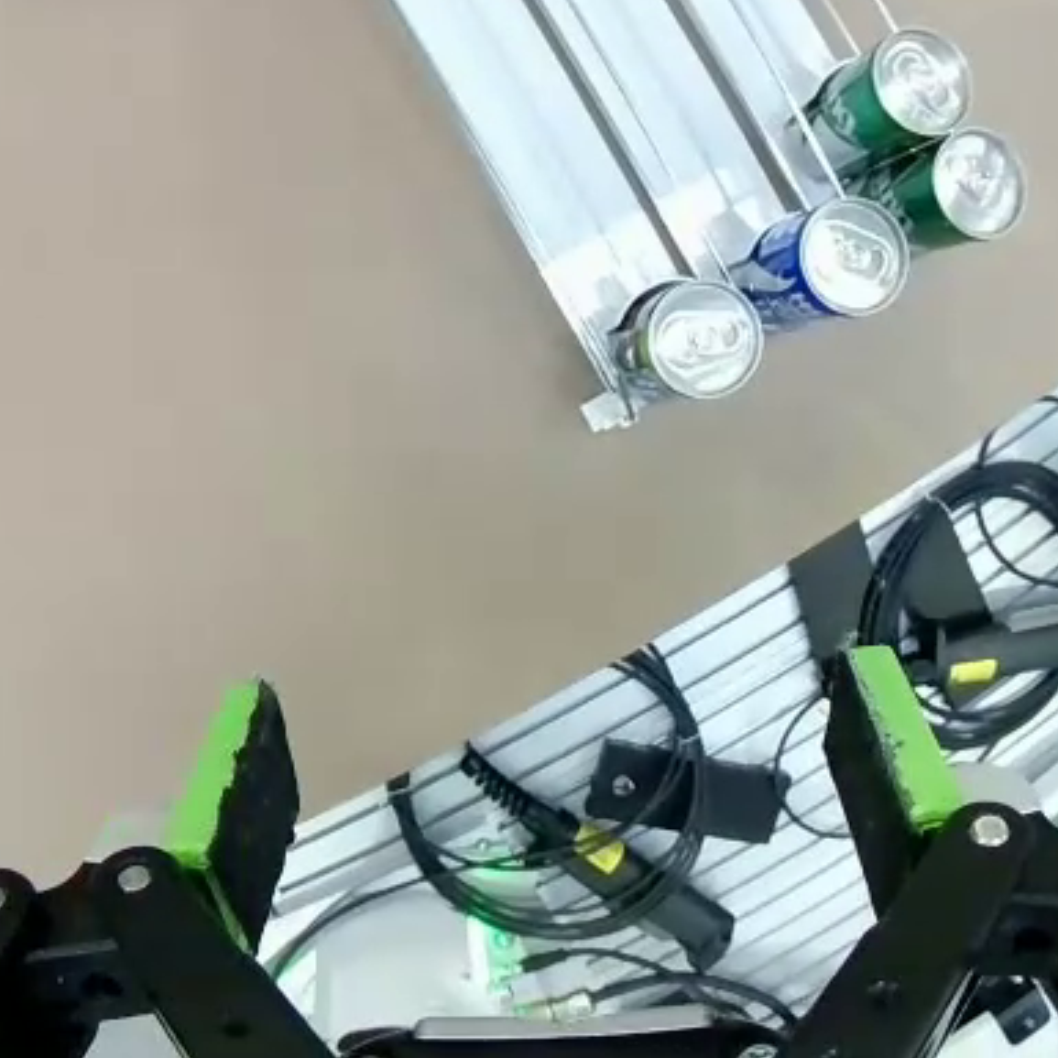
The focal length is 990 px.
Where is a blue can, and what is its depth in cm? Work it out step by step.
Position in the image: (834, 259)
Endpoints: (804, 213), (838, 315)
Size in pixels = √((838 - 804)² + (315 - 213)²) = 108 px
Actual size ≈ 4.7 cm
Distance from the camera = focal length · actual size / size in pixels = 990 · 4.7 / 108 = 43.1 cm
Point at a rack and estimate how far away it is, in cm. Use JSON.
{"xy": [622, 45], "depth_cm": 53.2}
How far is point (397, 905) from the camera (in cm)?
70.0
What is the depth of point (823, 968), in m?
0.753
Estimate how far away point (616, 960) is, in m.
0.703
